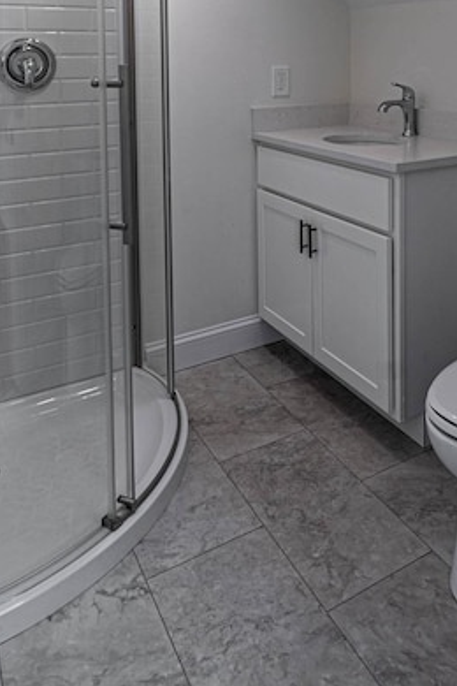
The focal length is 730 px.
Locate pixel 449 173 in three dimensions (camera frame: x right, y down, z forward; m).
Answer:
(0.65, -0.50, 2.00)

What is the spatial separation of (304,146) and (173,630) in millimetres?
1450

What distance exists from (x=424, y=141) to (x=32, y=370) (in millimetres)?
1473

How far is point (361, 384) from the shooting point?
89.3 inches

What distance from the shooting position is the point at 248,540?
192 centimetres

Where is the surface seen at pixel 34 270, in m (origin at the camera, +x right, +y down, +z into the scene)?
(-0.47, -0.20, 1.88)

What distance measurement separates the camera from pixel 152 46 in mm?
2197

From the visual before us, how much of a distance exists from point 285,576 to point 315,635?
191 mm

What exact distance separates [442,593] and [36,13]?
1.62m

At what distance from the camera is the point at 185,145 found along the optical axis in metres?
2.67

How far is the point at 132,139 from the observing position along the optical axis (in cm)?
206

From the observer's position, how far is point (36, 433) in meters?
1.94

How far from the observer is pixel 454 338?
7.02 feet

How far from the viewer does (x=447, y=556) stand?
5.92ft

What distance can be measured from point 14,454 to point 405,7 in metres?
1.99

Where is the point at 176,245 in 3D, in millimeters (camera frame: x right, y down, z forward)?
(-184, -391, 2769)

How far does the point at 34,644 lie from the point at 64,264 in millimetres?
831

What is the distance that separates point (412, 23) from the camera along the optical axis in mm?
2477
